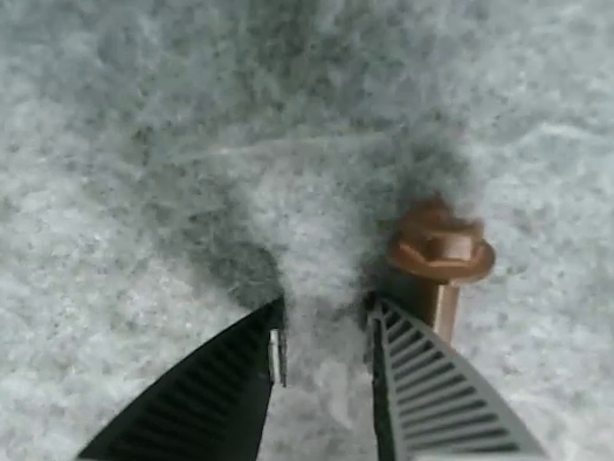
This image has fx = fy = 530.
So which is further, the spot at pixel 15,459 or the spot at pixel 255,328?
The spot at pixel 15,459.
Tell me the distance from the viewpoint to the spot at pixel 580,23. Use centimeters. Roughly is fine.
Approx. 10 cm.
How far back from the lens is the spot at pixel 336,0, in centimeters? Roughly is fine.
Approx. 10 cm.
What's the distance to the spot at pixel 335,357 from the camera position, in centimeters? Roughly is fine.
Approx. 13 cm.
